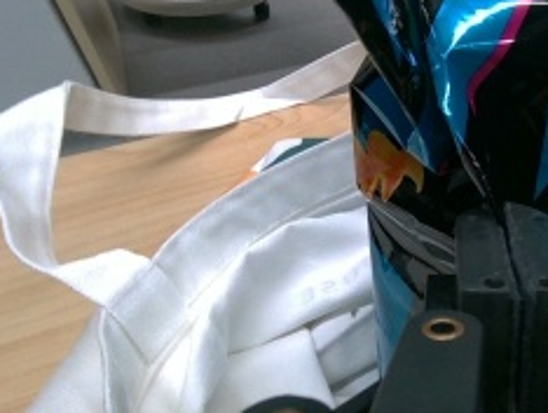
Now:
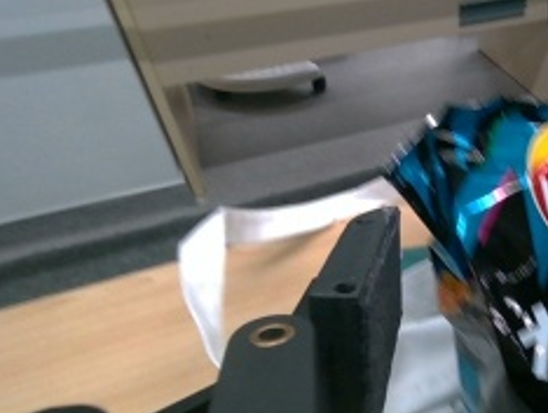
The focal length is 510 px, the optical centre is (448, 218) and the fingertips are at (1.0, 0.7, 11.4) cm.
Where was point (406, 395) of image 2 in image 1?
[296, 300]
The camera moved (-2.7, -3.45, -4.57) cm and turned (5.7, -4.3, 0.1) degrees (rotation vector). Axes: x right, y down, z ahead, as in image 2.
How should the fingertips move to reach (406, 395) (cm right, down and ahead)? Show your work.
In image 1: (296, 300)
Lens distortion: small
Corrected for the turn = (296, 300) rotated by (-5.7, 4.3, -0.1) degrees = (334, 351)
Disparity in x = 334 − 406 = -72 px
Pixels from centre = 334 − 448 = -114 px
Depth = (focal length × move right − pixels from centre × move ahead) ÷ disparity = (510 × (-2.7) − (-114) × (-4.57)) ÷ (-72) = (-1377 − 520.98) ÷ (-72) = -1897.98 ÷ (-72) = 26.4 cm
Right of the camera = (x − centre x) × depth ÷ focal length = (406 − 448) × 26.4 ÷ 510 = -2.2 cm
Down from the camera = (y − centre y) × depth ÷ focal length = (395 − 218) × 26.4 ÷ 510 = 9.2 cm
Offset = (right, down, depth) − fingertips = (-2.2, 9.2, 26.4) − (1.0, 0.7, 11.4) = (-3.2, 8.5, 15.0) cm
Would closing now pinch that exact spot? no
